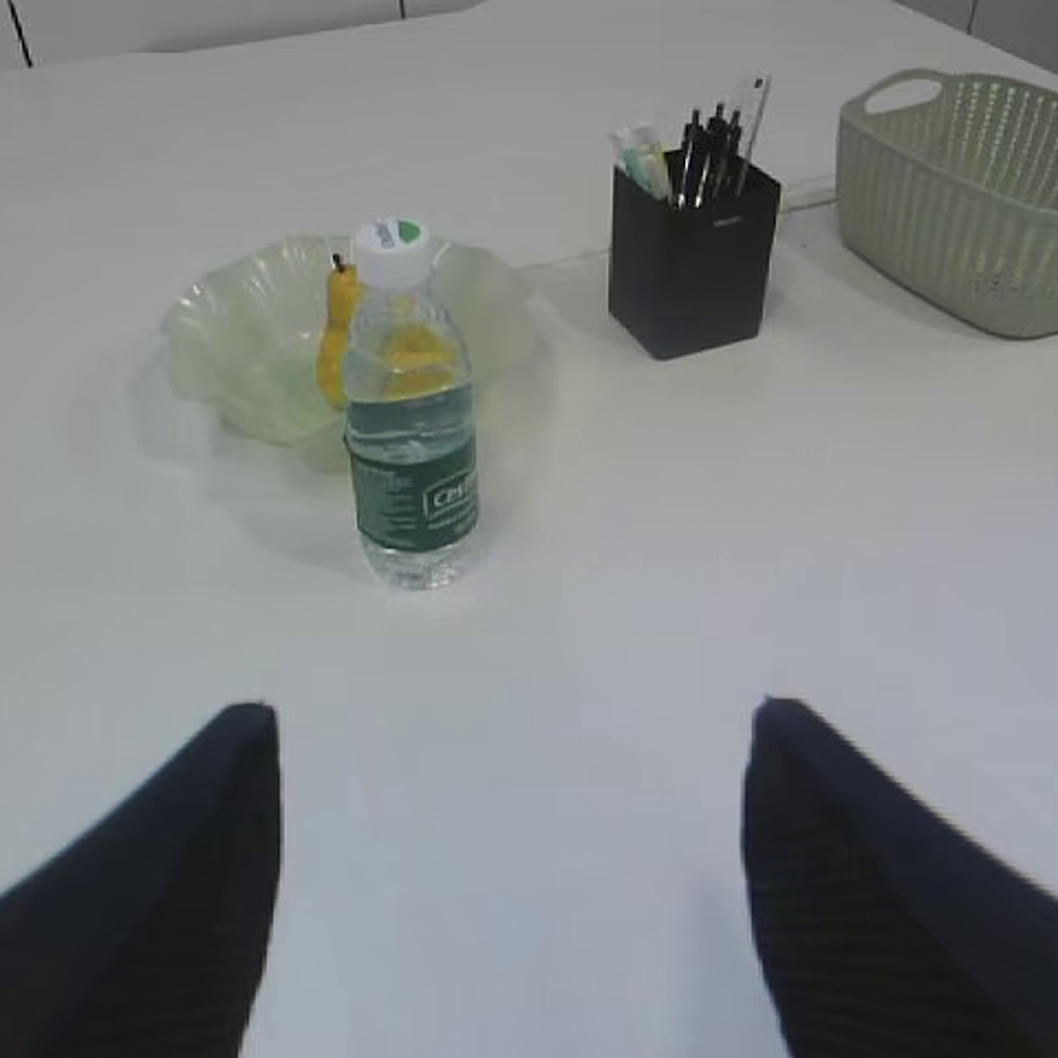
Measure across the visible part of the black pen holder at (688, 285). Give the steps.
True size ≈ 9.9 cm
Edge pixels: (611, 263), (770, 263)
Size in the image = 770 − 611 = 159 px
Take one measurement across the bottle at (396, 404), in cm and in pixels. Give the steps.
True size ≈ 5.3 cm
Edge pixels: (349, 407), (470, 401)
Size in the image = √((470 − 349)² + (407 − 401)²) = 121 px
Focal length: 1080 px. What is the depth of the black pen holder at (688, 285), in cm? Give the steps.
Distance from the camera = focal length × true size ÷ size in the image = 1080 × 9.9 ÷ 159 = 67.2 cm
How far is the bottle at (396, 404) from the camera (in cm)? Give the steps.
Distance from the camera = focal length × true size ÷ size in the image = 1080 × 5.3 ÷ 121 = 47.3 cm
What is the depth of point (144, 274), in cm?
79.3
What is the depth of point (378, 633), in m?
0.513
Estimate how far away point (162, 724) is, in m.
0.477
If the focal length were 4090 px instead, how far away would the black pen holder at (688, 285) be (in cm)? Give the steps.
Distance from the camera = focal length × true size ÷ size in the image = 4090 × 9.9 ÷ 159 = 254.7 cm
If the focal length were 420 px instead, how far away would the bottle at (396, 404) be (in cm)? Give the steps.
Distance from the camera = focal length × true size ÷ size in the image = 420 × 5.3 ÷ 121 = 18.4 cm
